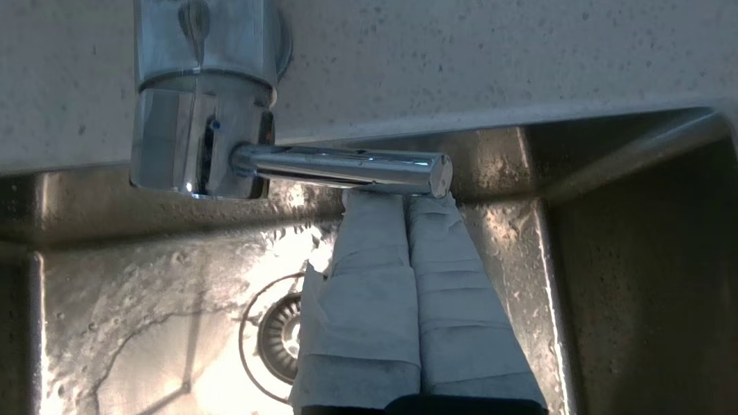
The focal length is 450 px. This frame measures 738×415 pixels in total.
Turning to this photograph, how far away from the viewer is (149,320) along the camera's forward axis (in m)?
0.41

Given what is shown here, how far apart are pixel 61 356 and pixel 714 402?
19.59 inches

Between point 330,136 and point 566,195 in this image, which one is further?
point 566,195

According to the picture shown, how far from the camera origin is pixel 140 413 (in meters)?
0.39

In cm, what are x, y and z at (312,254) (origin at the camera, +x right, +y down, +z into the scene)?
(-5.4, 4.5, 42.5)

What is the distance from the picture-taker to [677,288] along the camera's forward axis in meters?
0.29

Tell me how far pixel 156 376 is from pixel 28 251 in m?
0.16

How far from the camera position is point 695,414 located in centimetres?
28.6

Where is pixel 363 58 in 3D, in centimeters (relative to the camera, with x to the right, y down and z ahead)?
(-0.3, -7.4, 22.3)

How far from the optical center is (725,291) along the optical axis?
0.25m

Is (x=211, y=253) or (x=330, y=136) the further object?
(x=211, y=253)

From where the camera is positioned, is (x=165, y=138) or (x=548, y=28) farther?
(x=548, y=28)

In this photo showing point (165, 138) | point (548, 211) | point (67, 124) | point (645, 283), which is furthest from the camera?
point (548, 211)

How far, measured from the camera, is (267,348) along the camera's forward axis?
0.41m

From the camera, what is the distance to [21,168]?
208 mm

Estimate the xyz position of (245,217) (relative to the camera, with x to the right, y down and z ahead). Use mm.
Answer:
(-111, 9, 400)

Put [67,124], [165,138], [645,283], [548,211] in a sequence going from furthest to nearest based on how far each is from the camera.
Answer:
1. [548,211]
2. [645,283]
3. [67,124]
4. [165,138]

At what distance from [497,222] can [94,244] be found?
0.38 m

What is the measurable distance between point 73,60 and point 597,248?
1.232ft

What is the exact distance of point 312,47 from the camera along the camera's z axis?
222 mm

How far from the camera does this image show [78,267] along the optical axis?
406 mm

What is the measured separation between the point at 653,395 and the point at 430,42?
0.956 ft

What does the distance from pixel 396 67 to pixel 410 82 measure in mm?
11
